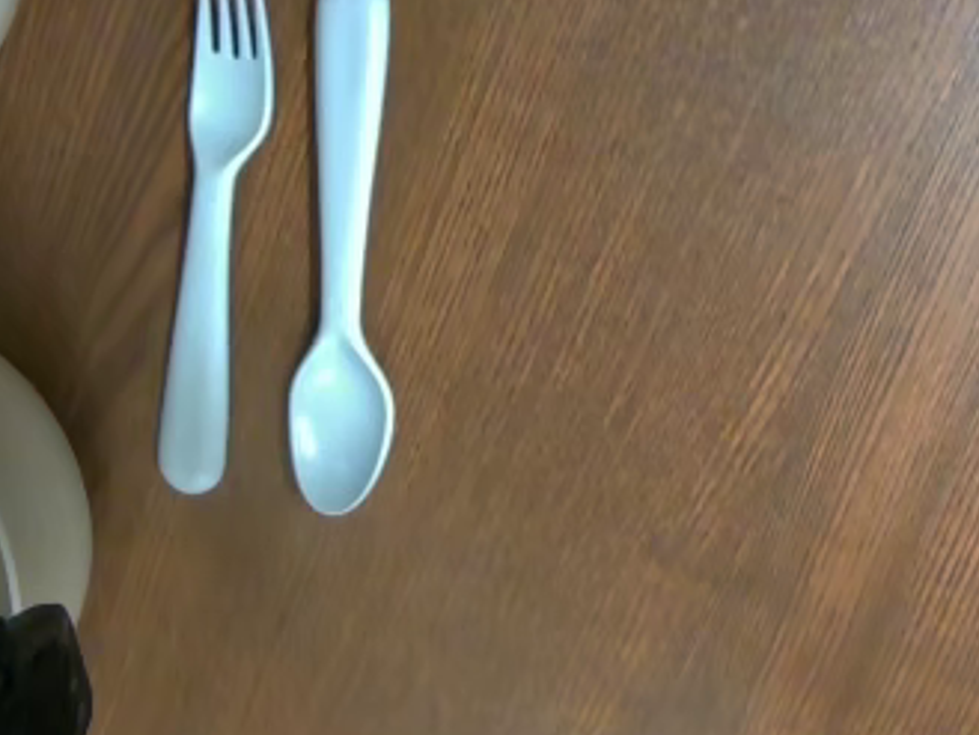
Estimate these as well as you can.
Operator: Along the gripper's axis, how far is the white spoon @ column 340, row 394 ahead of the jaws?
Robot: 18.5 cm
Operator: Tell me the horizontal and vertical moves to align the end effector with the fork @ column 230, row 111.
Robot: Left: 9.6 cm / up: 0.4 cm
Operator: What's the lateral misalignment of the white spoon relative to the jaws?
Robot: Left: 6.4 cm
